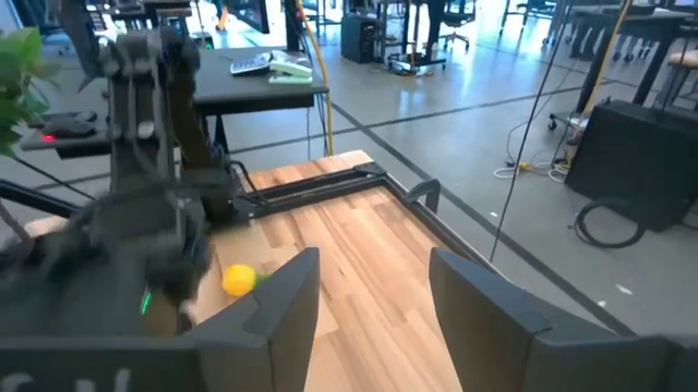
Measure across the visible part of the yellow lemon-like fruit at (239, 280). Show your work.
Actual span ≈ 4.9 cm
Edge pixels: (223, 280), (255, 280)
Span in pixels = 255 − 223 = 32 px
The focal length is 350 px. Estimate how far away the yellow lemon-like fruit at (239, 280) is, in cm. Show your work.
Distance from the camera = focal length × actual span ÷ span in pixels = 350 × 4.9 ÷ 32 = 53.6 cm
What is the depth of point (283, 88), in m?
0.962
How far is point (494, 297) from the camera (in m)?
0.072
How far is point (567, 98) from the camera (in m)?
3.797
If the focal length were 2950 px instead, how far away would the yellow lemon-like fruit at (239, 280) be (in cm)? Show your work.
Distance from the camera = focal length × actual span ÷ span in pixels = 2950 × 4.9 ÷ 32 = 451.7 cm
